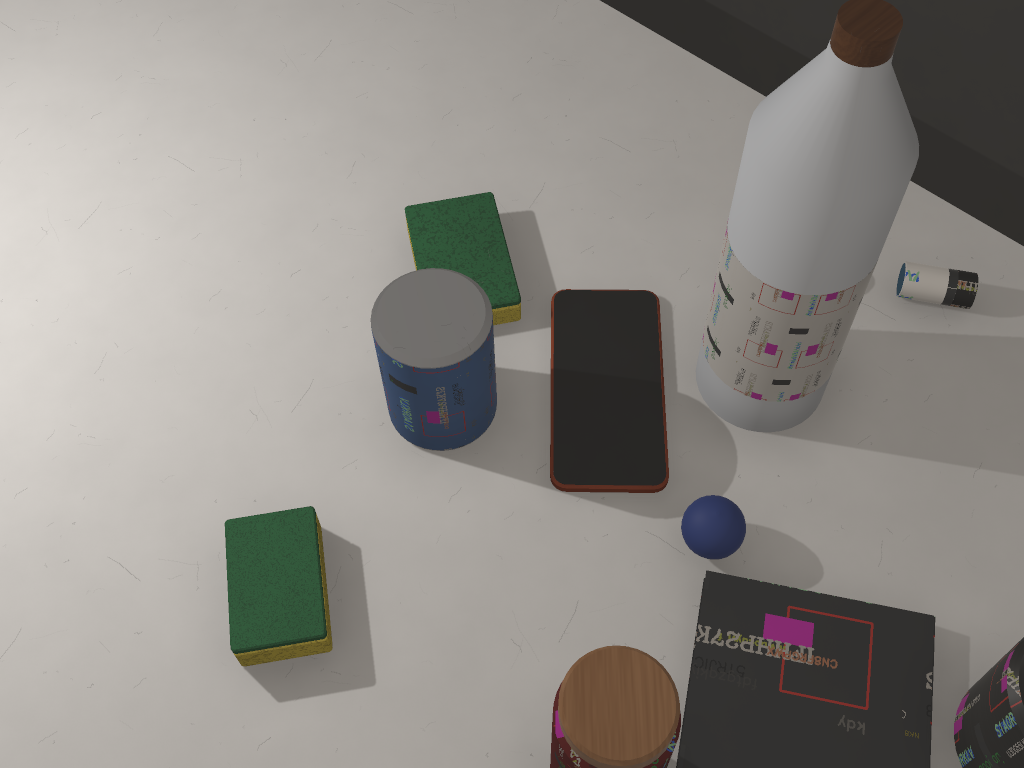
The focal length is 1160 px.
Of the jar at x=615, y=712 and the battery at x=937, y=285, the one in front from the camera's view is the jar.
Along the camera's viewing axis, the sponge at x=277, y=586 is 69.4 cm out.
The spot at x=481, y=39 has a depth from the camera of 98.6 cm.
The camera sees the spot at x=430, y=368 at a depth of 68.5 cm.
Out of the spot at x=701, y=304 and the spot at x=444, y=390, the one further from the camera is the spot at x=701, y=304.
